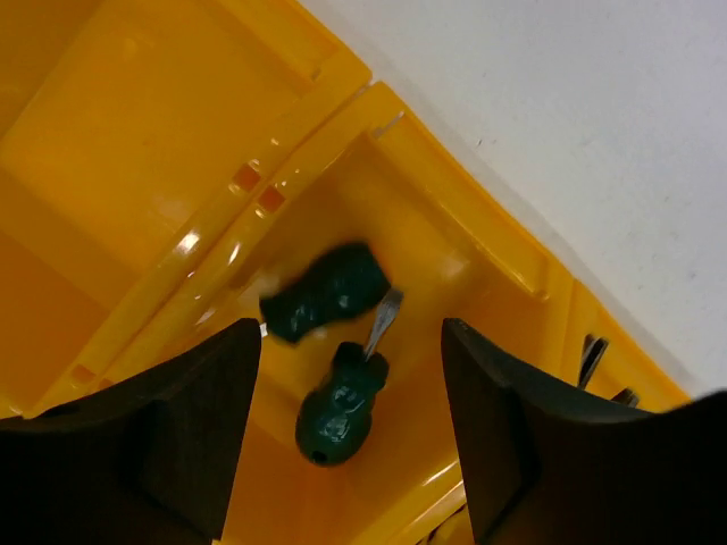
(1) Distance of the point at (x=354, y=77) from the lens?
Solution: 16.3 centimeters, roughly.
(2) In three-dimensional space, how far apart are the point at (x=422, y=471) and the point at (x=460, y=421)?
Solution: ~4.7 centimeters
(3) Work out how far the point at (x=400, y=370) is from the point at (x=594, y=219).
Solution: Close to 12.2 centimeters.
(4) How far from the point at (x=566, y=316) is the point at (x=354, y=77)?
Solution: Close to 12.3 centimeters.
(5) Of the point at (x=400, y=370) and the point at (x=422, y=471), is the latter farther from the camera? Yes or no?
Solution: no
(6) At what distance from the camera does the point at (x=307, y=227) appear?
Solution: It's about 21.1 centimeters away.
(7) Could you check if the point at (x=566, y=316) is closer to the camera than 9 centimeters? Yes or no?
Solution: no
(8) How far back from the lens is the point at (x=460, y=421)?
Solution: Somewhere near 13.1 centimeters.
